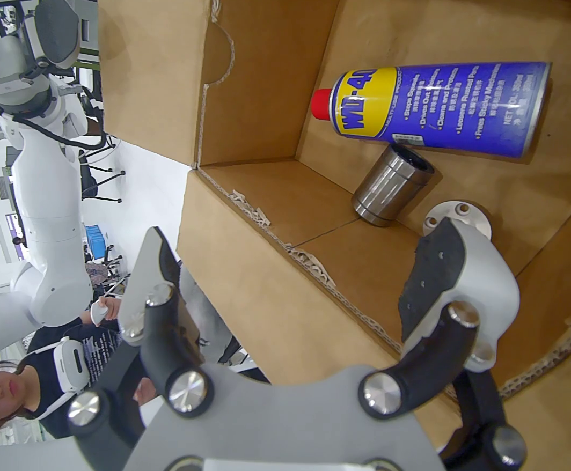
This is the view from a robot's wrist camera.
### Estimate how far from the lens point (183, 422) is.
Approx. 57mm.

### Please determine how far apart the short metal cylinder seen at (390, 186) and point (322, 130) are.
Approx. 132mm.

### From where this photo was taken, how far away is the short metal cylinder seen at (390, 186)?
Approx. 239mm.

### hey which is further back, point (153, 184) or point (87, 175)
Point (87, 175).

